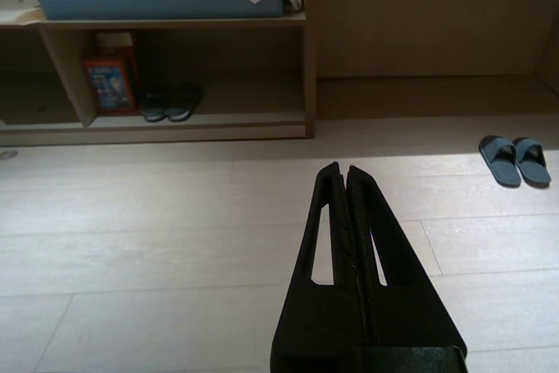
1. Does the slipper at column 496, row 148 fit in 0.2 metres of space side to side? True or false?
true
